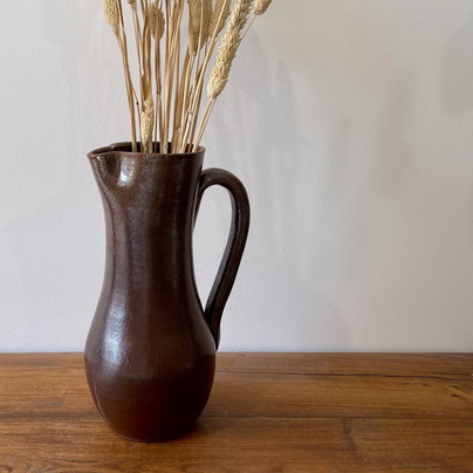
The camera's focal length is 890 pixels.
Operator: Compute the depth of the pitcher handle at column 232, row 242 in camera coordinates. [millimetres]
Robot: Looks like 860 millimetres.
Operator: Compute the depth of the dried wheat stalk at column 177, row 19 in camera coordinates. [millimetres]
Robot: Looks like 850 millimetres.
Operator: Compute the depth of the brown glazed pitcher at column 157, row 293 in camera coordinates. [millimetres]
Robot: Looks like 813 millimetres.
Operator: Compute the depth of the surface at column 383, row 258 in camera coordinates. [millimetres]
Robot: Looks like 1005 millimetres.
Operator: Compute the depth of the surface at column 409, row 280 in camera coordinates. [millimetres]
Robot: Looks like 1011 millimetres.
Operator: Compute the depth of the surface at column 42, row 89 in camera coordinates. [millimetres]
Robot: Looks like 960 millimetres.
